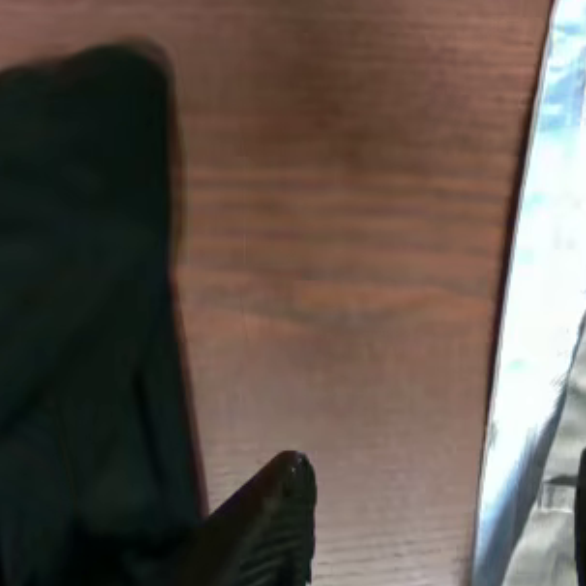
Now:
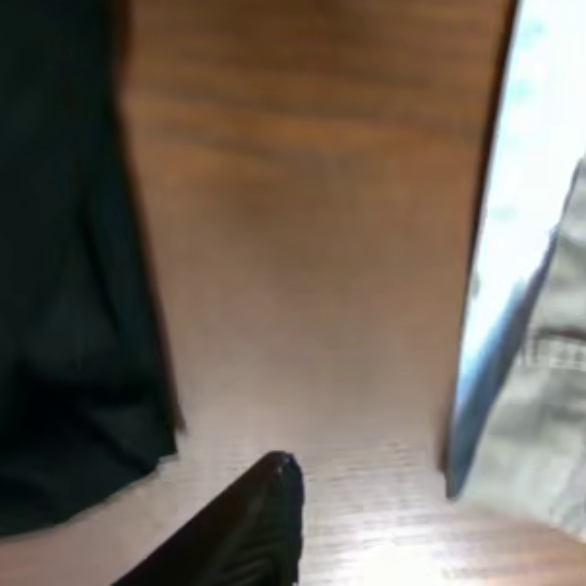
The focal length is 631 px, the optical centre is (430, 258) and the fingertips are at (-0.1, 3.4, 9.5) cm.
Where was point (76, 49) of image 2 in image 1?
[139, 234]
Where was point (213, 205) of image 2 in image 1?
[250, 363]
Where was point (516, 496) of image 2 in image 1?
out of view
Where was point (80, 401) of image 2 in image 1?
[124, 555]
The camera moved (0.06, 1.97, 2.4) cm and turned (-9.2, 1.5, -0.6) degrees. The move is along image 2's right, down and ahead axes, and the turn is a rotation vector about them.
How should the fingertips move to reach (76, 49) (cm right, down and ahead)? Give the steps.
Same point in image 1: (139, 234)
Lens distortion: small
Without the rotation = (139, 234) rotated by (9.2, -1.5, 0.6) degrees = (113, 127)
Shift in y = 127 - 49 = 78 px
Pixels from centre = 127 - 258 = -131 px
Depth = (focal length * move down - pixels from centre * move ahead) / shift = (631 * 1.97 - (-131) * 2.4) / 78 = (1243.07 - (-314.4)) / 78 = 1557.47 / 78 = 20.0 cm
Right of the camera ≈ -11.4 cm
Down from the camera ≈ -6.7 cm
From the fingertips = (right, down, depth) - fingertips = (-11.4, -6.7, 20.0) - (-0.1, 3.4, 9.5) = (-11.3, -10.1, 10.5) cm
Between the fingers? no
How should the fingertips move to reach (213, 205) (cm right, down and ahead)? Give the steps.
Same point in image 1: (250, 363)
Lens distortion: small
Without the rotation = (250, 363) rotated by (9.2, -1.5, 0.6) degrees = (234, 259)
Shift in y = 259 - 205 = 54 px
Pixels from centre = 259 - 258 = 1 px
Depth = (focal length * move down - pixels from centre * move ahead) / shift = (631 * 1.97 - 1 * 2.4) / 54 = (1243.07 - 2.4) / 54 = 1240.67 / 54 = 23.0 cm
Right of the camera = (x - centre x) * depth / focal length = (213 - 430) * 23.0 / 631 = -7.9 cm
Down from the camera = (y - centre y) * depth / focal length = (205 - 258) * 23.0 / 631 = -1.9 cm
From the fingertips = (right, down, depth) - fingertips = (-7.9, -1.9, 23.0) - (-0.1, 3.4, 9.5) = (-7.8, -5.3, 13.5) cm
Between the fingers? no
